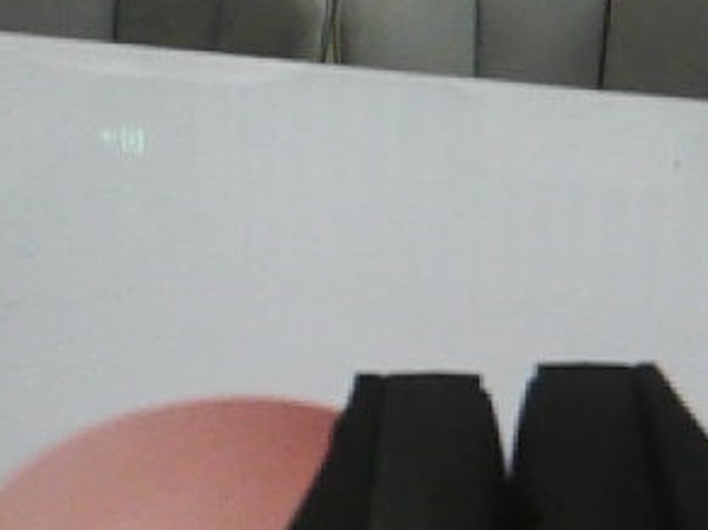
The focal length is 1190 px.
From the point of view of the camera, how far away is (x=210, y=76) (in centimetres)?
89.5

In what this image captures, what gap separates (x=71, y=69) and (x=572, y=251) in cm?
44.2

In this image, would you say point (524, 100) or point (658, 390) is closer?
point (658, 390)

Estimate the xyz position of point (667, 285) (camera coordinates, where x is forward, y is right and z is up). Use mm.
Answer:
(597, 158, -11)

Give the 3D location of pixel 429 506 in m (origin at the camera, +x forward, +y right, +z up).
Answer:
(0.096, 0.006, -0.019)

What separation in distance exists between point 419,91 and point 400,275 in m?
0.295

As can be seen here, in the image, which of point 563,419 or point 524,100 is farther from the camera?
point 524,100

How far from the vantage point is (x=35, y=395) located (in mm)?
506

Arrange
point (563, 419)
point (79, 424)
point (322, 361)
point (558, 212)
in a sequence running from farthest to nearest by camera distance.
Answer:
point (558, 212)
point (322, 361)
point (79, 424)
point (563, 419)

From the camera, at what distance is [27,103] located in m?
0.832

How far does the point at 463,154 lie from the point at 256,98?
0.566 feet

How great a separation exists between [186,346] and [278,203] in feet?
0.527

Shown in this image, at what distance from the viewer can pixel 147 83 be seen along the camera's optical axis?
0.874 metres

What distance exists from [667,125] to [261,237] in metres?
0.323

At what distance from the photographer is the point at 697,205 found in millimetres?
689

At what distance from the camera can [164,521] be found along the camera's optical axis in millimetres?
397

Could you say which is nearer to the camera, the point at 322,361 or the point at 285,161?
the point at 322,361

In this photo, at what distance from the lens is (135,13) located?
1.243 metres

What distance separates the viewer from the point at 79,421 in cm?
49.1

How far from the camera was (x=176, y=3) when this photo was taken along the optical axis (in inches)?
47.79

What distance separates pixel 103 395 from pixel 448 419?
0.416 metres

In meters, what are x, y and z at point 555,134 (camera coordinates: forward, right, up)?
(0.794, 0.135, 0.087)

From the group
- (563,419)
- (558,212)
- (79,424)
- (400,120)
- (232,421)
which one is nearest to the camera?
(563,419)
